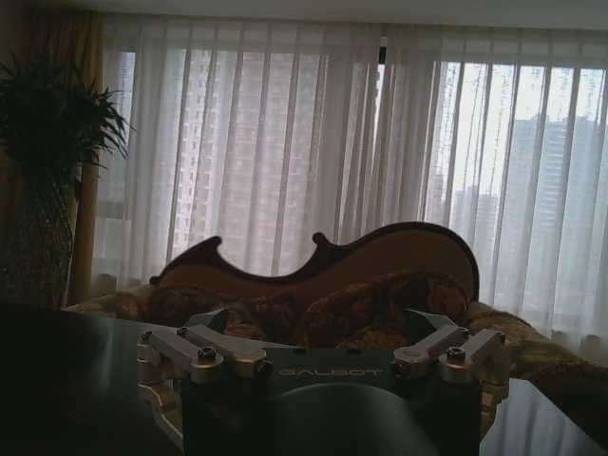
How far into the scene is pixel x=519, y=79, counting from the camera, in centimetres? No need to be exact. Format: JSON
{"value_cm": 236}
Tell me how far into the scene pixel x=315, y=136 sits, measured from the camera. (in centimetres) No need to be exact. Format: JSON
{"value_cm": 250}
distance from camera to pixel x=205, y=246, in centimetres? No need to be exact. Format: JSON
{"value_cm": 199}
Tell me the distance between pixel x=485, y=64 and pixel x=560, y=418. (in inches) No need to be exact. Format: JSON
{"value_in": 96}
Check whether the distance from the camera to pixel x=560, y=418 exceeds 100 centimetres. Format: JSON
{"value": false}
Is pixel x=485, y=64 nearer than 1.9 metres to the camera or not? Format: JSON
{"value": false}
